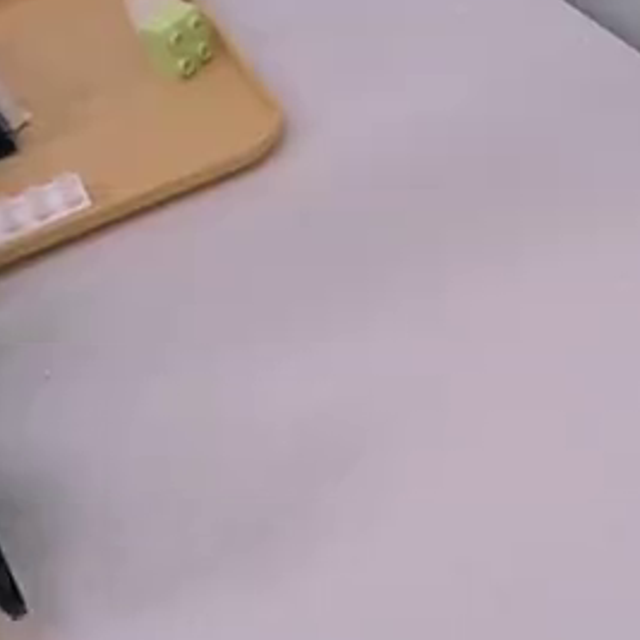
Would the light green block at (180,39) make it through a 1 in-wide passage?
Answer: Nope.
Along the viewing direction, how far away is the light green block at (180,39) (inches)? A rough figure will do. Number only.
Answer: 21
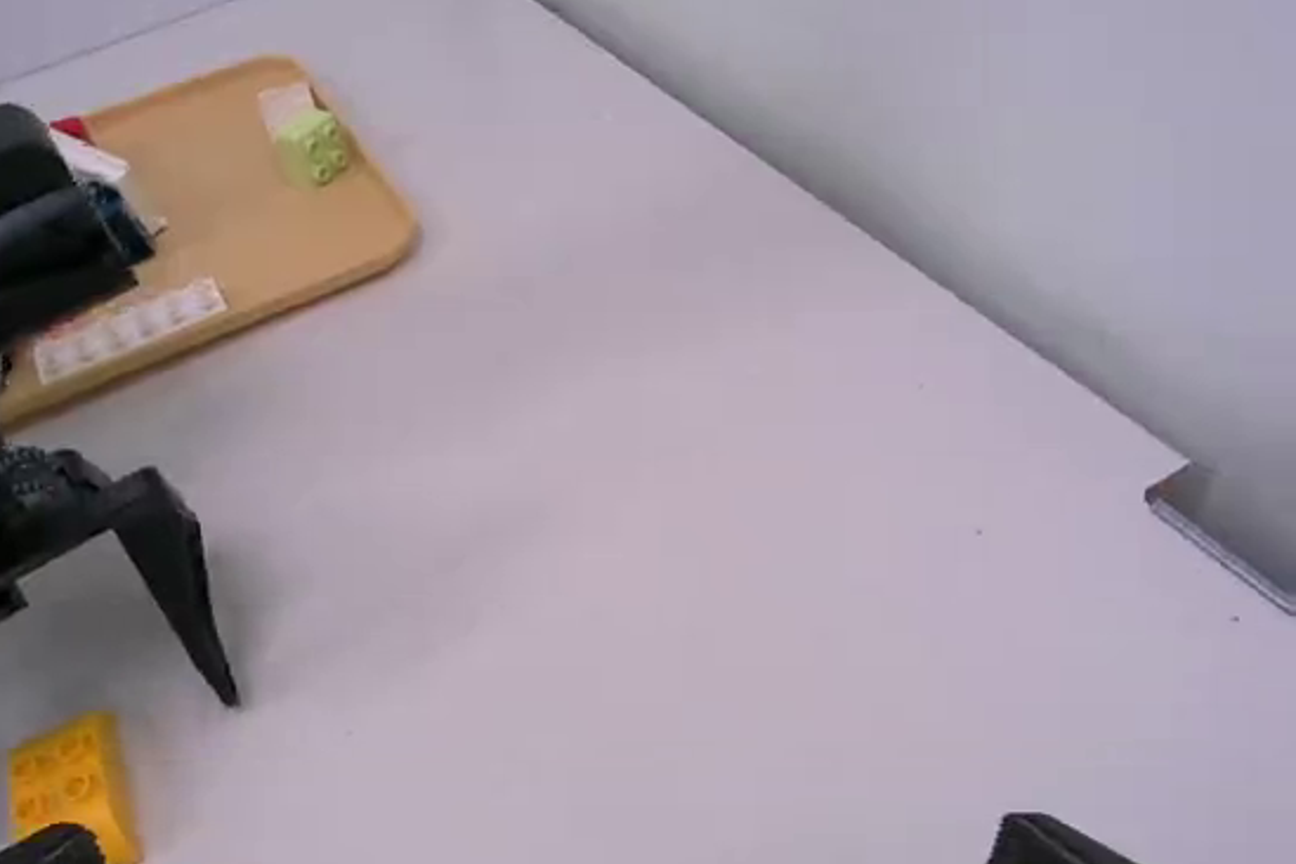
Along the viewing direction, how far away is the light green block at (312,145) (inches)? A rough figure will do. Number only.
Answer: 21
